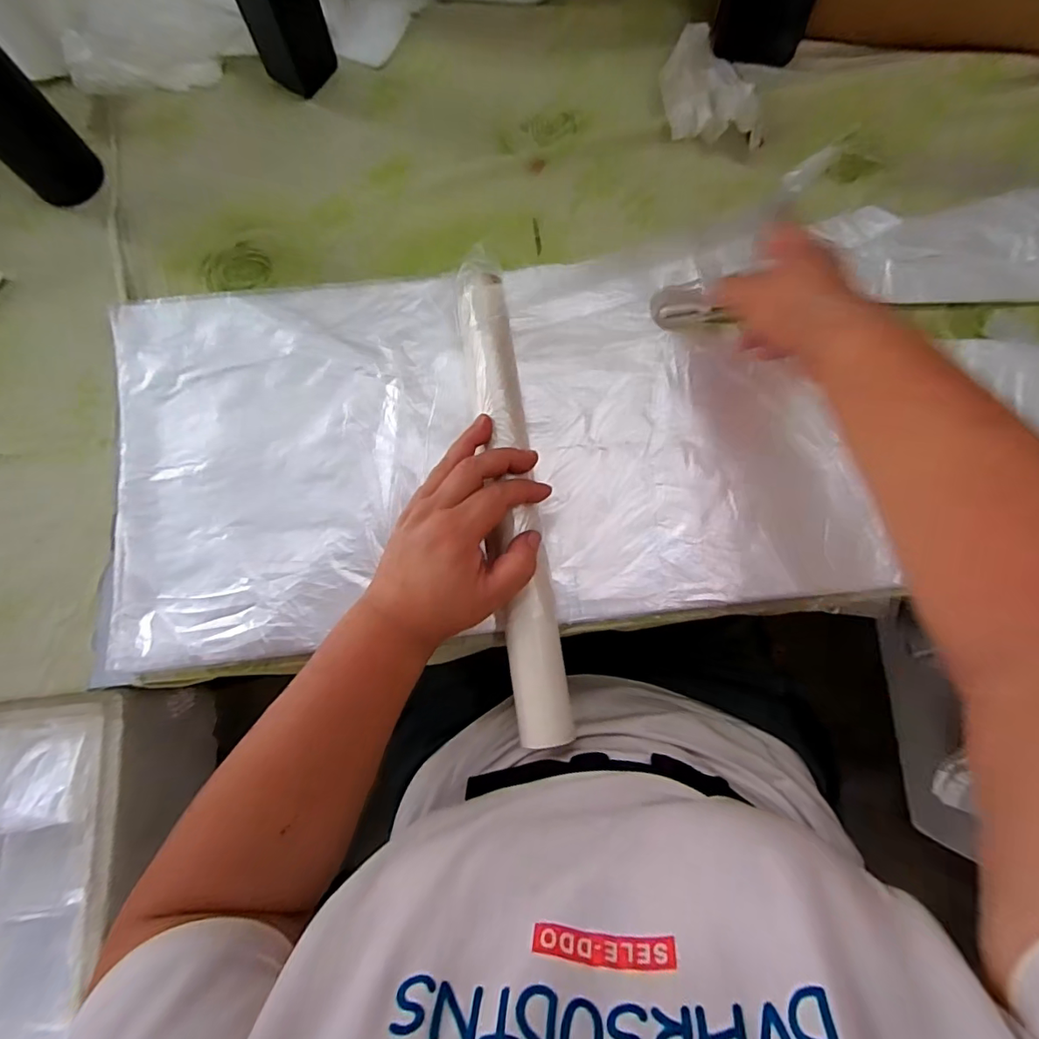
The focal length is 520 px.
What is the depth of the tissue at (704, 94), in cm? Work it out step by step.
Endpoints: (706, 23), (706, 143)
Real span ~ 11.4 cm
Span in the image = 143 - 23 = 120 px
Depth = focal length * real span / span in the image = 520 * 11.4 / 120 = 49.4 cm
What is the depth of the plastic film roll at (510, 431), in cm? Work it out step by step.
Endpoints: (469, 258), (549, 749)
Real span ~ 38.3 cm
Span in the image = sqrt((549 - 469)**2 + (749 - 258)**2) = 497 px
Depth = focal length * real span / span in the image = 520 * 38.3 / 497 = 40.1 cm
